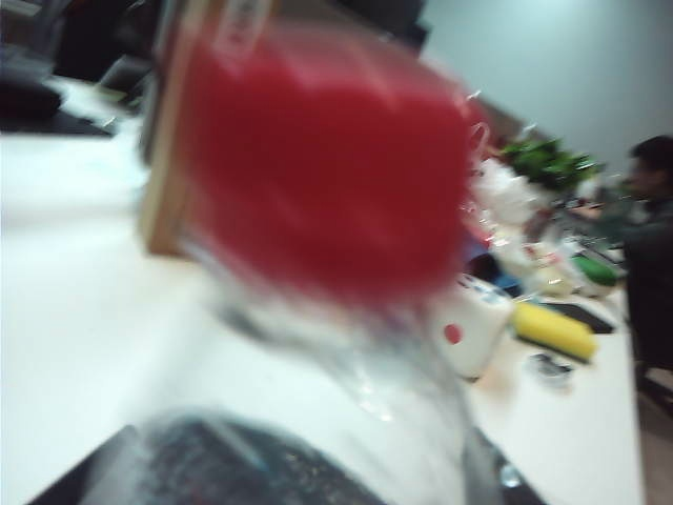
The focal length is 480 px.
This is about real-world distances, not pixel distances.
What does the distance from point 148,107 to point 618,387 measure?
68.3 cm

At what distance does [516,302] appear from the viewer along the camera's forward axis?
2.181ft

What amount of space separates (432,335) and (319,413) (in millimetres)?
171

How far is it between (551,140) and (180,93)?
1291 millimetres

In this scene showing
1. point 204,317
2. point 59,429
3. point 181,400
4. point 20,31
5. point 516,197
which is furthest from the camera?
point 20,31

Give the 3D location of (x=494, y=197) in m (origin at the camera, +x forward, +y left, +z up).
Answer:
(1.201, -0.375, 0.142)

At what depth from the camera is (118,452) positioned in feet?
0.290

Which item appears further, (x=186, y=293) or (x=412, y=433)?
(x=186, y=293)

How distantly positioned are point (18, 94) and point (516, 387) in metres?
0.816

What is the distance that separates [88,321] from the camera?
0.382m

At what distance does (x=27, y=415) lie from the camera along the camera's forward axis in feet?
0.920

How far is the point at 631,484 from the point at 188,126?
0.525 m

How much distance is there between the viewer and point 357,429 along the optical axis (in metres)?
0.363

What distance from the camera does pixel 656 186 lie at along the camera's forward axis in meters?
1.871

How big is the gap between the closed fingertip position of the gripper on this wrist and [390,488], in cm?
25.5

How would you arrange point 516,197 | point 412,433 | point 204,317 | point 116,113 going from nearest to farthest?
point 412,433
point 204,317
point 116,113
point 516,197

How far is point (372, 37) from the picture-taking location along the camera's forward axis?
99.4 cm

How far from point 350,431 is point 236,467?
95 mm

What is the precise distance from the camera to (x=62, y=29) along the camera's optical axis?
5.334ft

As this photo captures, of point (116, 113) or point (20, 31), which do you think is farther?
point (20, 31)

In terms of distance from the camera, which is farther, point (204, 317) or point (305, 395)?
point (204, 317)

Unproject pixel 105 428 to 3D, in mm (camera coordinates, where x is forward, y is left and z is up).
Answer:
(291, 145, -106)

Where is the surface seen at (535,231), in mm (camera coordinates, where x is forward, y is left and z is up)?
(1064, -423, 49)

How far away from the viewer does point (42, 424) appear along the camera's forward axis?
0.279 metres

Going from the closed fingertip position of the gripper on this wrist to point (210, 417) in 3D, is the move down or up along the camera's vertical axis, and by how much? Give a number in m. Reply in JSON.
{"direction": "down", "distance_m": 0.074}

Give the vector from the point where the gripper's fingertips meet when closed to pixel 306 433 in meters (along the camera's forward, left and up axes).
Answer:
(0.246, 0.018, -0.090)

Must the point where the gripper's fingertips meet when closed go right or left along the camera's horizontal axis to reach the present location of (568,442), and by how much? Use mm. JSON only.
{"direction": "right", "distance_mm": 215}
